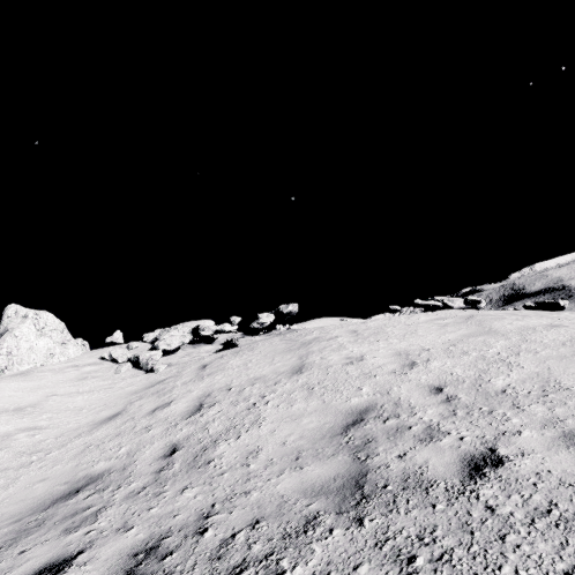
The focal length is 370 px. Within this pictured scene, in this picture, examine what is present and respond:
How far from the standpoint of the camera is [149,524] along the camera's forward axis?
3.60 m

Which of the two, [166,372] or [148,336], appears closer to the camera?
[166,372]

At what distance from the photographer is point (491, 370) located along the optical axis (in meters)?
6.06

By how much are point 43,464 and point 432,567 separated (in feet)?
21.1

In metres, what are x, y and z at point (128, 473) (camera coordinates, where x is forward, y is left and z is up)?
(5.02, 2.29, -2.71)

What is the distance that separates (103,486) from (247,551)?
3.07 metres

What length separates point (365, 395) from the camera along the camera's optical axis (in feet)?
19.3

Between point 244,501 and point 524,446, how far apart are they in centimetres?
276

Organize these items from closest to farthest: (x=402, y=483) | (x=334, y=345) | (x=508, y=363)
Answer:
(x=402, y=483)
(x=508, y=363)
(x=334, y=345)

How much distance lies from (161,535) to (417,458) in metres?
2.63

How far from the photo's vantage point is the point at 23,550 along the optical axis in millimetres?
3618

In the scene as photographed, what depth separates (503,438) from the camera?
3870mm

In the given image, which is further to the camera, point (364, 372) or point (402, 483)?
point (364, 372)

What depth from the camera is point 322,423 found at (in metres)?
5.31

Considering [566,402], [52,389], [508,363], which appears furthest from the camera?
[52,389]

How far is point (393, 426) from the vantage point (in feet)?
15.7

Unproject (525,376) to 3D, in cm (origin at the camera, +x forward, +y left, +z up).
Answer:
(555, -339, -132)

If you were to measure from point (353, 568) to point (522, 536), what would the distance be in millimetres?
1098

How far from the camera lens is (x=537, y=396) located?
4.83 meters

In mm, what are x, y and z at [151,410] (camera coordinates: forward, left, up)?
(7293, 2814, -2572)

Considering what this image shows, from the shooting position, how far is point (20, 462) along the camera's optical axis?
6117 millimetres

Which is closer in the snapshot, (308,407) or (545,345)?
(308,407)

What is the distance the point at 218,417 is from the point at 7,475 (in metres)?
3.67
